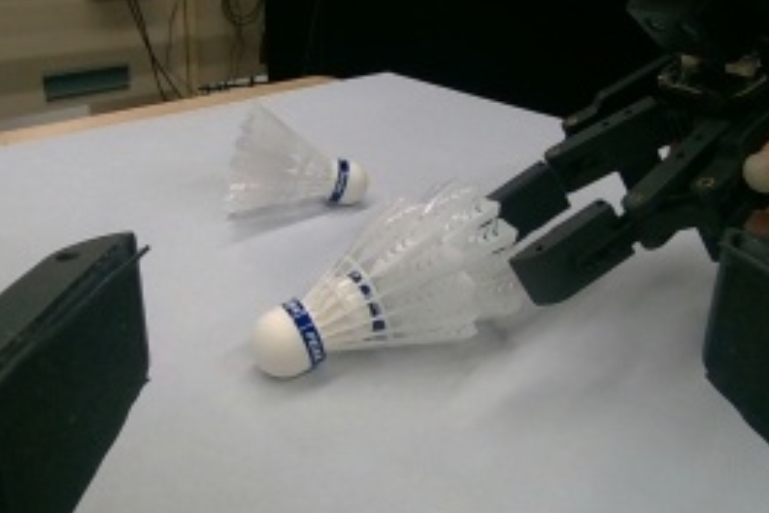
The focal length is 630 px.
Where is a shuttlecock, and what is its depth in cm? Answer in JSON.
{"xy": [394, 290], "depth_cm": 23.2}
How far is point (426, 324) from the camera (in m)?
0.235
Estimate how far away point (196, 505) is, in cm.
18.5
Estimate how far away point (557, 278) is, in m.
0.224
